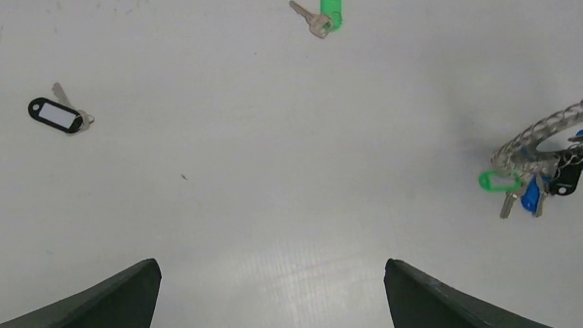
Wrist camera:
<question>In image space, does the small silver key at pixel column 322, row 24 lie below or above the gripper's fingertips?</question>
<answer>In the shot, the small silver key at pixel column 322, row 24 is above the gripper's fingertips.</answer>
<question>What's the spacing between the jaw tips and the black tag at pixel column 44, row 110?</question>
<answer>Estimated at 0.300 m.</answer>
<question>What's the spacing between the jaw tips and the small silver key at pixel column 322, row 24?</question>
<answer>Estimated at 0.344 m.</answer>
